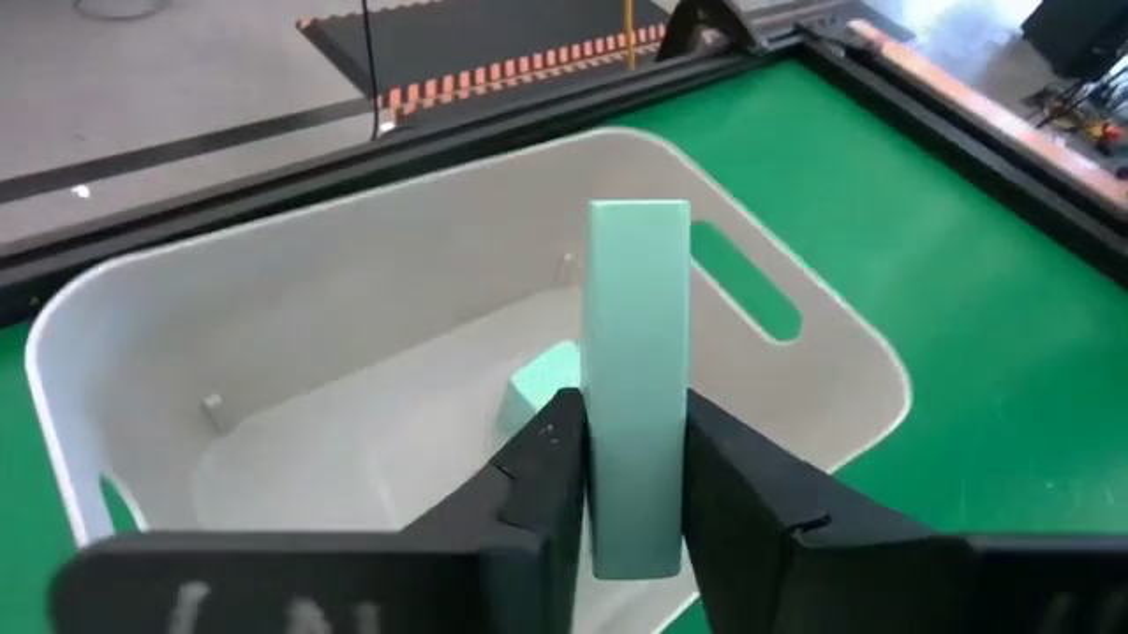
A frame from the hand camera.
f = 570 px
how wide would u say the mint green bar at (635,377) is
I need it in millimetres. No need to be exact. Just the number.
16
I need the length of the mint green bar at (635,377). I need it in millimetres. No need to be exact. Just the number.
61
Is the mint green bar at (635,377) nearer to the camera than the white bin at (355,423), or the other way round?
mint green bar
